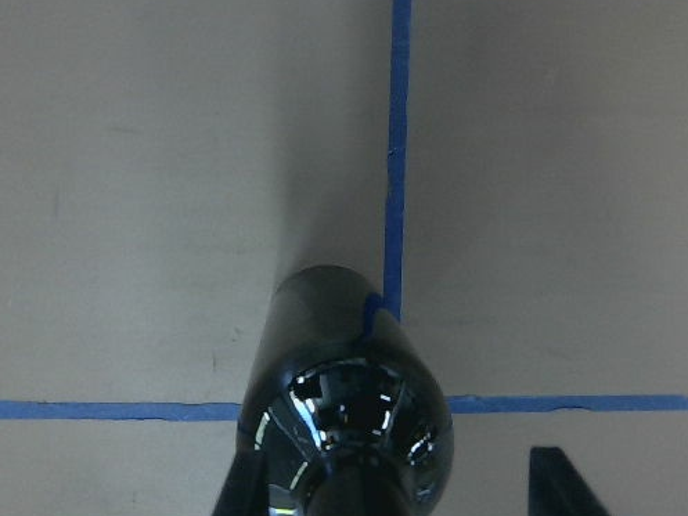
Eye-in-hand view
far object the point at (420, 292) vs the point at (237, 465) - The point at (420, 292)
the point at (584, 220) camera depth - 0.36 m
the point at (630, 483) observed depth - 0.39 m
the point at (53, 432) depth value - 0.36 m
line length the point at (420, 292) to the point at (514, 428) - 0.10 m
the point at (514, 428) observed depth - 0.38 m
